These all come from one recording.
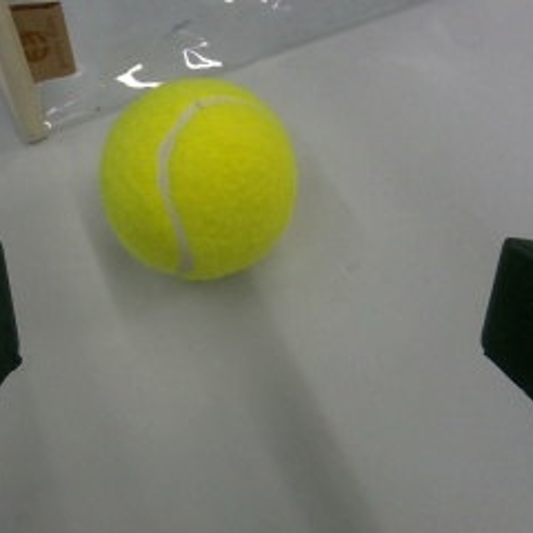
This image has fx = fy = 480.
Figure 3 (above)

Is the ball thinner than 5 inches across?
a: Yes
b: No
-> a
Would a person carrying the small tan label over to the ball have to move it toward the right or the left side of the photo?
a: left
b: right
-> b
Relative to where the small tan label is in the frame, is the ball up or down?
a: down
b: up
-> a
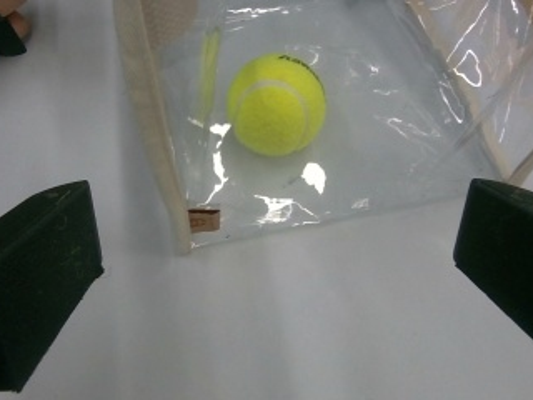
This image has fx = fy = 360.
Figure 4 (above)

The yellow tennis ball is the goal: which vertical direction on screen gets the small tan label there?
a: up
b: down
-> a
